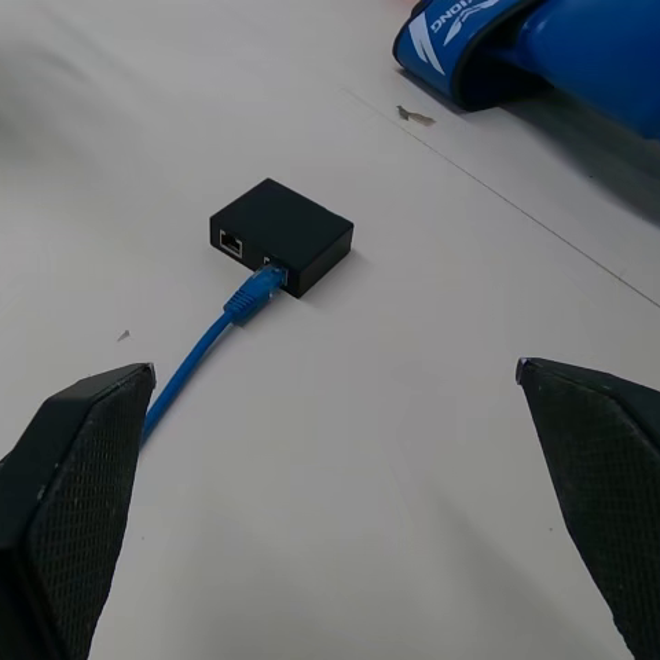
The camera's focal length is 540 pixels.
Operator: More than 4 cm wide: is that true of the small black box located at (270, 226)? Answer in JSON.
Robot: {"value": true}
